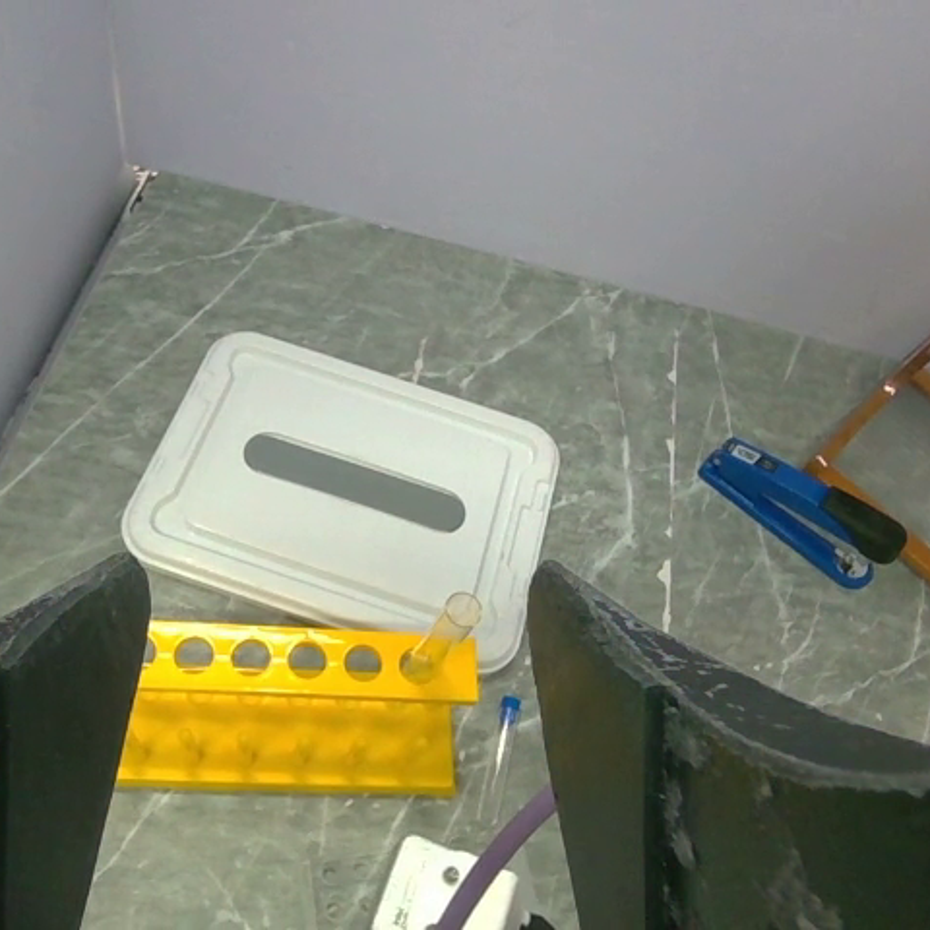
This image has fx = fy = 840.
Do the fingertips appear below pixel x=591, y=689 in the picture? no
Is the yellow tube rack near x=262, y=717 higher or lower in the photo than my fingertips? lower
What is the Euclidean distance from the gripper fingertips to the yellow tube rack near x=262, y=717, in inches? 16.1
